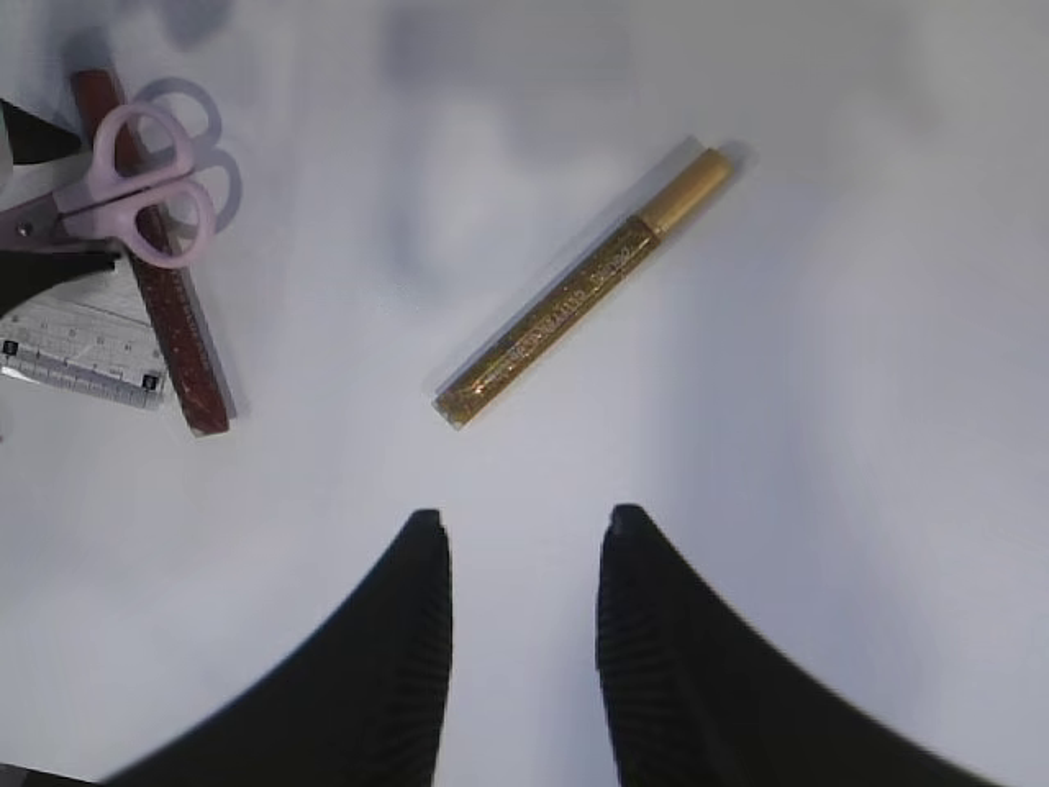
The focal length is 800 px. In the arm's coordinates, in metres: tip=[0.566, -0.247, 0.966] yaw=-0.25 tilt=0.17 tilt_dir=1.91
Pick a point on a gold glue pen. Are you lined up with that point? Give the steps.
Gold glue pen: at (582, 295)
Where the gripper would land: (554, 303)
Offset right in the picture: about 0.010 m
Offset up in the picture: about 0.002 m
Picture right, in the arm's axes = (cos(yaw), sin(yaw)) = (cos(-0.25), sin(-0.25)) = (0.969, -0.247)
Picture up, in the arm's axes = (-sin(yaw), cos(yaw)) = (0.247, 0.969)
Move = offset right * picture right + offset up * picture up = 0.010 * (0.969, -0.247) + 0.002 * (0.247, 0.969) = (0.010, -0.001) m
Goal = tip + move = (0.566, -0.247) + (0.010, -0.001) = (0.576, -0.248) m
Length of the move = sqrt(0.010^2 + (-0.001)^2) = 0.010 m
Lined up (within 0.02 m)? 0.010 < 0.02, so yes
